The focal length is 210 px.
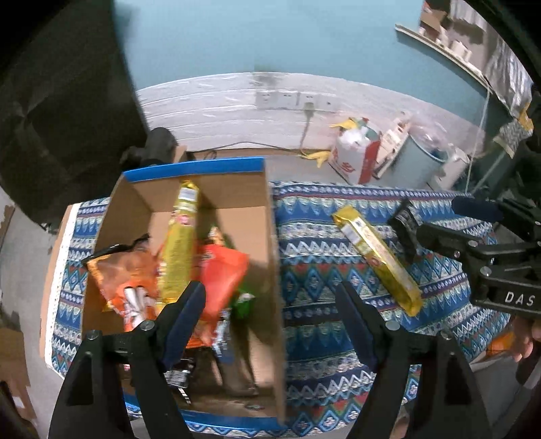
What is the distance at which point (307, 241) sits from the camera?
30.9cm

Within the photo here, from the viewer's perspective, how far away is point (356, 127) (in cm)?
72.2

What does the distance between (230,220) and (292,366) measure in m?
0.243

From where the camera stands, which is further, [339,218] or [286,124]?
[286,124]

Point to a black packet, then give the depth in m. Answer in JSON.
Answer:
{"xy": [406, 230], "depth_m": 0.319}

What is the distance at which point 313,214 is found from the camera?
0.339 meters

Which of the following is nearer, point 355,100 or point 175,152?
point 355,100

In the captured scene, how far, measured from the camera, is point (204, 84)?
655 millimetres

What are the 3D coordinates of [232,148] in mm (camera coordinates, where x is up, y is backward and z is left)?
(339, -946, 180)

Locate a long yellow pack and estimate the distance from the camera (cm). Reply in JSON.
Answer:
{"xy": [178, 243], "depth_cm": 18.3}

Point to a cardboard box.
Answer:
(270,236)

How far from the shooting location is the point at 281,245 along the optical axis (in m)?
0.311

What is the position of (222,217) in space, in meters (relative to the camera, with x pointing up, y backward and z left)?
(0.003, -0.344, 0.081)

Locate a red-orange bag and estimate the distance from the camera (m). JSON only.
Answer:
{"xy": [222, 273], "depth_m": 0.190}

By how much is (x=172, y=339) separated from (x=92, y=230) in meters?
0.429

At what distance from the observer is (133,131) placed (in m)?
0.658

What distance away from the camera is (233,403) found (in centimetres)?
16.6

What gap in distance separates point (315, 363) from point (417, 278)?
9.72 inches

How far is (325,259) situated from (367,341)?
23.8 centimetres

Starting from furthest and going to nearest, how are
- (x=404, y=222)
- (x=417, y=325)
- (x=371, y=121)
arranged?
1. (x=371, y=121)
2. (x=404, y=222)
3. (x=417, y=325)

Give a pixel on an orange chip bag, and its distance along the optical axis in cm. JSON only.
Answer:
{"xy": [128, 280], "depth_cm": 17.3}

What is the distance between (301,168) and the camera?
3.065 ft
